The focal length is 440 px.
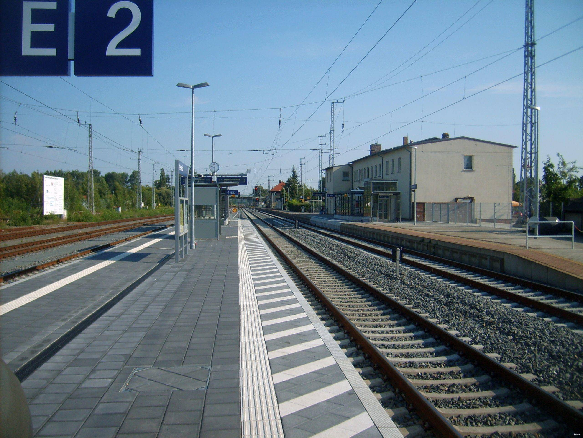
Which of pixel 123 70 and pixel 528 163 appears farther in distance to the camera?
pixel 528 163

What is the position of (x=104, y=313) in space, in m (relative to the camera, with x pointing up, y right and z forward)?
(-1.59, -3.15, 7.42)

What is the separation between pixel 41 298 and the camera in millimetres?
8328

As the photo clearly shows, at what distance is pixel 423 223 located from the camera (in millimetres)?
35344

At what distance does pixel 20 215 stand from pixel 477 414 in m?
35.3

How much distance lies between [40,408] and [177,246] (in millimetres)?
9521

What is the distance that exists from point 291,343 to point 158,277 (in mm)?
6341

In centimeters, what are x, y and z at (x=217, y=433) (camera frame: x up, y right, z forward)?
(-168, -58, 345)

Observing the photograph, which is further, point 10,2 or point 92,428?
point 10,2

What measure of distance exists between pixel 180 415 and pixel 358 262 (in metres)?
11.6

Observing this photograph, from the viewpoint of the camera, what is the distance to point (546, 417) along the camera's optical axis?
3869mm

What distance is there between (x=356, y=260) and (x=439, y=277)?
12.8ft

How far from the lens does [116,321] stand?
6.88 metres

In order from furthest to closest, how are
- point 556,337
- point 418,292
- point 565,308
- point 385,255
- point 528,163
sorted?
point 528,163
point 385,255
point 418,292
point 565,308
point 556,337

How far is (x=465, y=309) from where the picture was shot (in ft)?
25.9

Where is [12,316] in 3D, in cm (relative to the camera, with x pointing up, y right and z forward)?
(-154, -441, 696)

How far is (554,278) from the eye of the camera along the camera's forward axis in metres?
10.7

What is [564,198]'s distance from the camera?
102ft

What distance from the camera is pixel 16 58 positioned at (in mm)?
6223

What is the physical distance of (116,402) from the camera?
401cm

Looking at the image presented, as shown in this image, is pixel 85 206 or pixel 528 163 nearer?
pixel 528 163

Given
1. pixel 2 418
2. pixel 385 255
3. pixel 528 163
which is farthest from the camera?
pixel 528 163

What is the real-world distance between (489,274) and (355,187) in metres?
51.0
